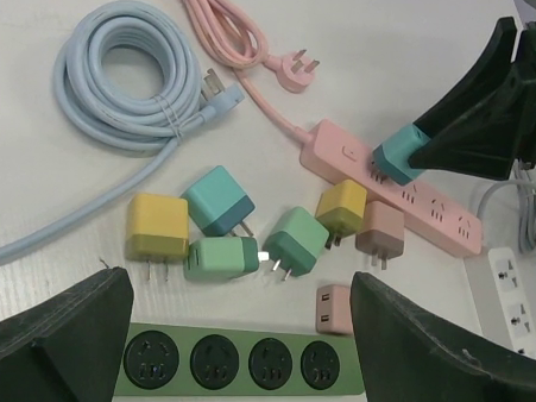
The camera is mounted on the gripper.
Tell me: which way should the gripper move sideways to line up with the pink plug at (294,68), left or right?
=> Right
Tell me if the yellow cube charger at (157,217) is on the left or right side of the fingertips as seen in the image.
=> Left
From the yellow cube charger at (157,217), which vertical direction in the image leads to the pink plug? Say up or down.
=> Up
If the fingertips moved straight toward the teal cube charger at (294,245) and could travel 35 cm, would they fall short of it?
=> Nope
